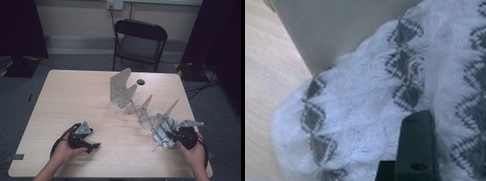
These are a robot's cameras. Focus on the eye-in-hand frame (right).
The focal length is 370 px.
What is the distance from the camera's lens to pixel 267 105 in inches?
6.28

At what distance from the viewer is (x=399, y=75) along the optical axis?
11.1 cm

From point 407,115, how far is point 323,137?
3.2 centimetres

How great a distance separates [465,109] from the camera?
0.287 feet

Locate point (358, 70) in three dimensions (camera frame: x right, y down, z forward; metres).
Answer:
(-0.002, -0.006, 0.123)

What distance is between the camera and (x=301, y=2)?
0.113m

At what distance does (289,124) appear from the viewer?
4.96 inches

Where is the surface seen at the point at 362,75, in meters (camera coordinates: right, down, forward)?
(-0.001, -0.005, 0.120)

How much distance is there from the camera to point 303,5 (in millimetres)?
113

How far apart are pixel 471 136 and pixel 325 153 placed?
4.6cm

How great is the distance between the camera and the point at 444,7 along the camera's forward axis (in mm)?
110

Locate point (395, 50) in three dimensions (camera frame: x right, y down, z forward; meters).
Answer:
(0.010, -0.013, 0.116)

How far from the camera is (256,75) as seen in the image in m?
0.169

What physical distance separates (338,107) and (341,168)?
0.021 m

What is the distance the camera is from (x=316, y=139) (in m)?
0.116
